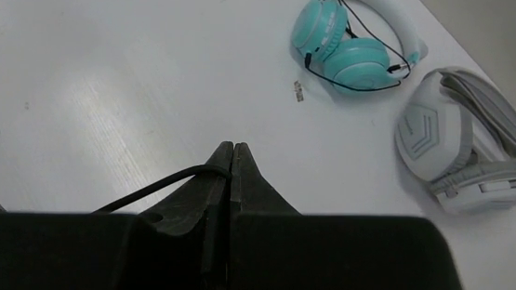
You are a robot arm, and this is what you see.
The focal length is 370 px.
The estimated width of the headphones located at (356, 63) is 17 centimetres.
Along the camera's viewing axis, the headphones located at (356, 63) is 46 centimetres out.
